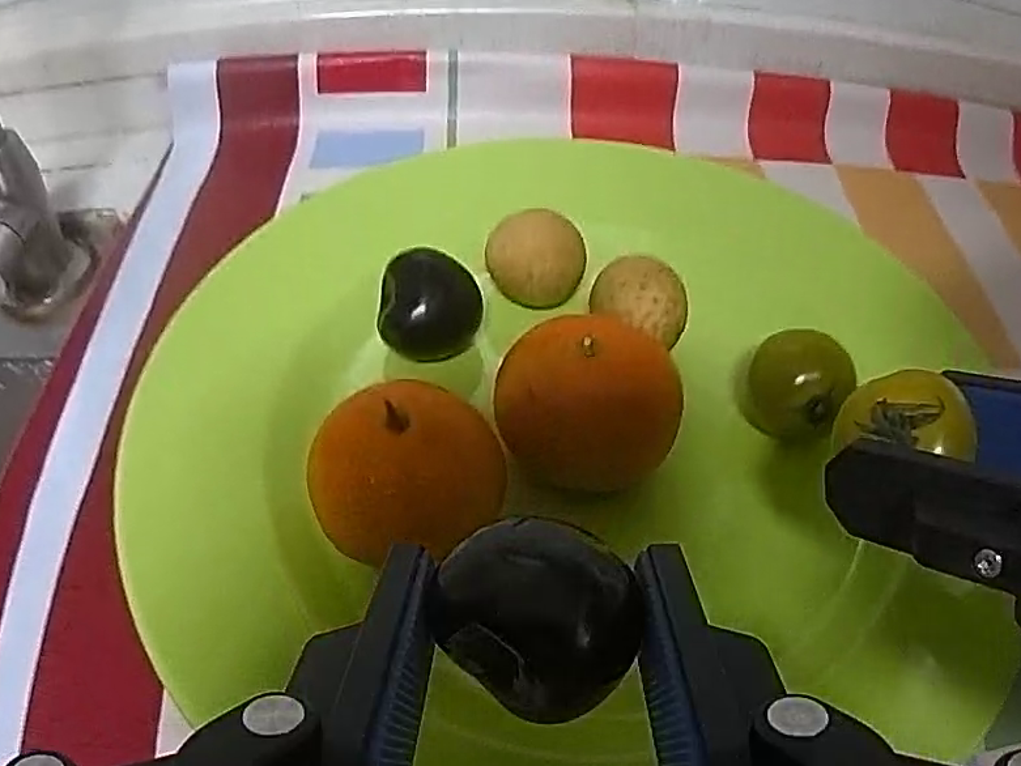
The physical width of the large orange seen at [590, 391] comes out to 41 mm.
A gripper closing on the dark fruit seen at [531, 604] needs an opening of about 29 mm.
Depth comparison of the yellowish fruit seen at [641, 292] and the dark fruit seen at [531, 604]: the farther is the yellowish fruit.
